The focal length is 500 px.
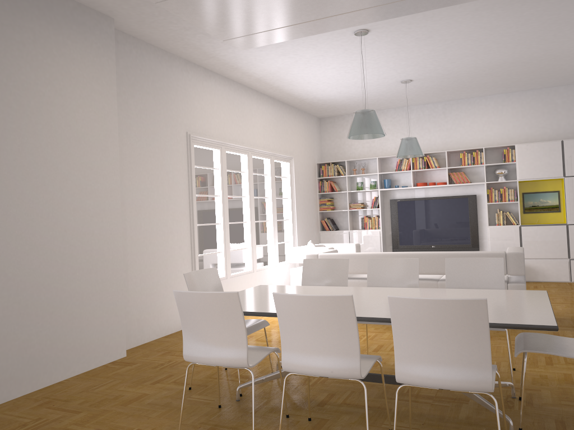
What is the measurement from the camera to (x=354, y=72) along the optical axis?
297 inches

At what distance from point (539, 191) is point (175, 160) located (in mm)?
6635

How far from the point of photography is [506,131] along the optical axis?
9386mm

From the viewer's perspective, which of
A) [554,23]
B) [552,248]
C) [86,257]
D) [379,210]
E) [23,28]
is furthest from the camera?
[379,210]

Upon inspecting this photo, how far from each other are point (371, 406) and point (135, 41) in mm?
4621

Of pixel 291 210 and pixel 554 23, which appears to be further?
pixel 291 210

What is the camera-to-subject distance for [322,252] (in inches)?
263

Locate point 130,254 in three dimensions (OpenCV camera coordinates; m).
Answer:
(-1.72, 0.55, 5.47)

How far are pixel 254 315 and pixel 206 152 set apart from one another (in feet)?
13.3

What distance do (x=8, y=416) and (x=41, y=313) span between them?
872 millimetres

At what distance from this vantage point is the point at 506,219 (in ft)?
30.5

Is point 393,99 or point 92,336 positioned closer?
point 92,336

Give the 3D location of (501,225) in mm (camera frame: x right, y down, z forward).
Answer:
(3915, 390, 9075)

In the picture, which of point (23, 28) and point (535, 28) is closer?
point (23, 28)

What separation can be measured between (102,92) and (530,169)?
7318 mm

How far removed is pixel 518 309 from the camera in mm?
3026

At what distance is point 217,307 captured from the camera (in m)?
2.98

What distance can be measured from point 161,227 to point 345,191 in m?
5.46

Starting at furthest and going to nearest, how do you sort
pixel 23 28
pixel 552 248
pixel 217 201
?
pixel 552 248, pixel 217 201, pixel 23 28

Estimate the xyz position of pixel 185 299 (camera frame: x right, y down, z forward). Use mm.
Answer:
(-624, 588, 3066)

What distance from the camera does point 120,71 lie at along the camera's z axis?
216 inches

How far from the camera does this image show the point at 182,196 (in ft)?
20.9

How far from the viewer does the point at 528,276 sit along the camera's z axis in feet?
29.1
